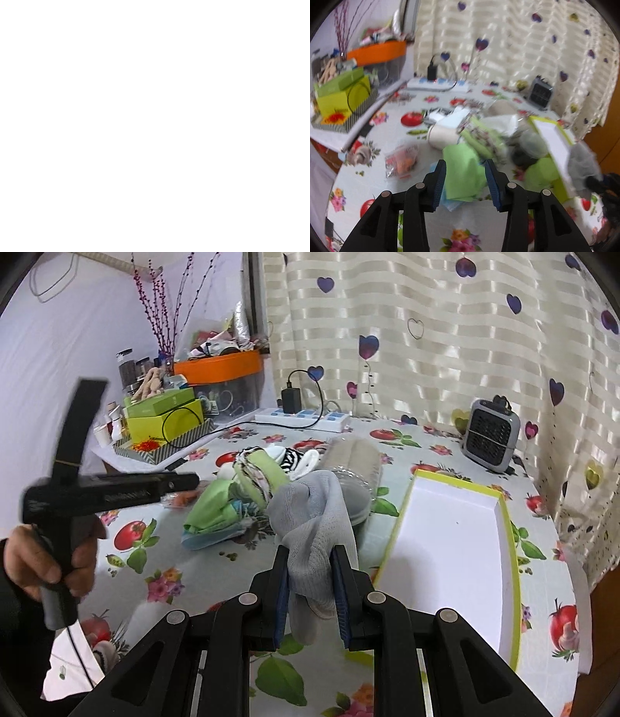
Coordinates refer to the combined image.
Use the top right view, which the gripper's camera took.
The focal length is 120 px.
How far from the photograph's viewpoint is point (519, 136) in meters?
0.23

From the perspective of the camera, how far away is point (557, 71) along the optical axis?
0.48m

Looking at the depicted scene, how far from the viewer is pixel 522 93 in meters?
0.60

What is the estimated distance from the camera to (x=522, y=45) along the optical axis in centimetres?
41.9

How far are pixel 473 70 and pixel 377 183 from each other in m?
0.57

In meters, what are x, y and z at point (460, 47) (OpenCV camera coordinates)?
(-0.017, -0.381, 0.442)

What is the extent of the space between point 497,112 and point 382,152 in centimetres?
28.3

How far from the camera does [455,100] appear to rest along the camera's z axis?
1.309ft

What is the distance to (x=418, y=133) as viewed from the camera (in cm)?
26.4

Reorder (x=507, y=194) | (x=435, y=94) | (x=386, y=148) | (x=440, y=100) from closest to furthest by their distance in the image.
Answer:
(x=507, y=194) < (x=386, y=148) < (x=440, y=100) < (x=435, y=94)

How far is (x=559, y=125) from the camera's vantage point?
348 millimetres

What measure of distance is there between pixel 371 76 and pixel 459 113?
17.76 inches

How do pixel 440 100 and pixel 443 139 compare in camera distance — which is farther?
pixel 440 100

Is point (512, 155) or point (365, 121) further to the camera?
point (365, 121)

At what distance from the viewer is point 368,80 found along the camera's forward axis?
31.8cm

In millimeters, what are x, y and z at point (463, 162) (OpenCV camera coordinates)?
(-2, 44, 167)

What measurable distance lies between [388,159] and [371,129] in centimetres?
14.5
